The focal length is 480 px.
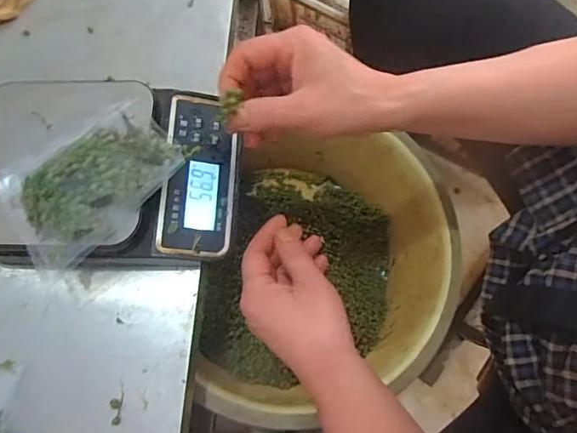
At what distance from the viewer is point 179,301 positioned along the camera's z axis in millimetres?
415

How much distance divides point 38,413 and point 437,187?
1.483ft

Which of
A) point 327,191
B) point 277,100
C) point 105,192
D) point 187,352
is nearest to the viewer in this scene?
point 277,100

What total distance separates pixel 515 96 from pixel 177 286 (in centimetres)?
30.7

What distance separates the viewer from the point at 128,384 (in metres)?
0.394

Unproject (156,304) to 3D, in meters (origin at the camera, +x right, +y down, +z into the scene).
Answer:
(-0.113, 0.075, 0.417)

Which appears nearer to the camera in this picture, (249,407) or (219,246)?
(219,246)

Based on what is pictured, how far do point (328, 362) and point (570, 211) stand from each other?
26.4 centimetres

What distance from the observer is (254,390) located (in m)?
0.509

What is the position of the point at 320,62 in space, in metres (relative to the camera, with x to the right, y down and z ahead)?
(0.022, -0.104, 0.324)

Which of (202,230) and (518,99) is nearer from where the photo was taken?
(518,99)

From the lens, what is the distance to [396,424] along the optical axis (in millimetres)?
307

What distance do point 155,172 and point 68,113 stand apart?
10.2 cm

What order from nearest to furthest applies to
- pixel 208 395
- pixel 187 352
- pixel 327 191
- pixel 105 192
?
pixel 105 192 < pixel 187 352 < pixel 208 395 < pixel 327 191

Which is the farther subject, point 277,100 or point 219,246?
point 219,246

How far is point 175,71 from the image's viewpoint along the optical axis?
0.484 meters

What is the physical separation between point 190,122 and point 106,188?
10.4 cm

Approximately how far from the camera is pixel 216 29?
1.603 ft

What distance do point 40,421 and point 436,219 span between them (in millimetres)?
439

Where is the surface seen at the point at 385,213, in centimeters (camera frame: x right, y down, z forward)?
(13.3, -0.3, 64.7)

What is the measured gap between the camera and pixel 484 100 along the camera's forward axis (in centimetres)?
33.6

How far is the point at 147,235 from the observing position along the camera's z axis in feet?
1.288

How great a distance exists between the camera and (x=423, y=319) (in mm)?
531
